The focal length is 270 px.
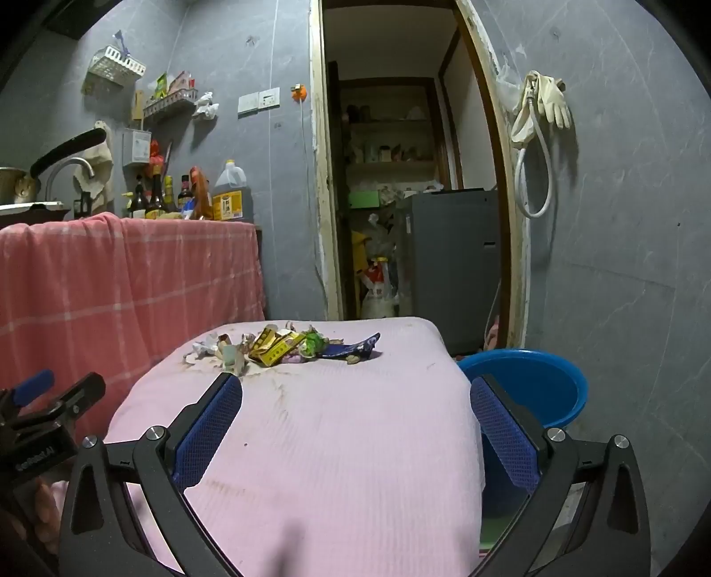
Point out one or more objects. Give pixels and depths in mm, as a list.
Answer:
- blue basin [529, 391]: 465 mm
- blue wrapper [356, 349]: 353 mm
- yellow wrapper [273, 349]: 339 mm

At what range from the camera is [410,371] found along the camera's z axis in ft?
1.008

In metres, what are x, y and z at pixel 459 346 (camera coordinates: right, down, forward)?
(0.562, 0.267, 1.347)

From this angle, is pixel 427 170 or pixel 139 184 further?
pixel 427 170

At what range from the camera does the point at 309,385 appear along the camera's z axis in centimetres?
28.4

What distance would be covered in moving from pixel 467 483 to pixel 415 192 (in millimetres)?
2140

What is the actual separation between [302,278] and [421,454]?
804mm

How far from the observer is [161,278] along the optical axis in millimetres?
405

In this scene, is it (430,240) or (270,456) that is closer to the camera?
(270,456)

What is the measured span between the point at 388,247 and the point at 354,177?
2.197ft

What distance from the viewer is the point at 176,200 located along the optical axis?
2.865ft

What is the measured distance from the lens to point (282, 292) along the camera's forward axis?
942 mm

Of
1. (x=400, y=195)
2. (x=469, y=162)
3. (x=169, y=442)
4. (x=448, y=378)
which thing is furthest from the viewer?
(x=400, y=195)

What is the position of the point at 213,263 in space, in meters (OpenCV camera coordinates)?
(-0.331, -0.077, 0.590)

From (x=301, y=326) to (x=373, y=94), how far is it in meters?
2.267

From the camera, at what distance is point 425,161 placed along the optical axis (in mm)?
1967

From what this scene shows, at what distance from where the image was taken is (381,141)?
1979mm

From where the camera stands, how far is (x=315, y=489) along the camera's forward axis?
15.2 centimetres
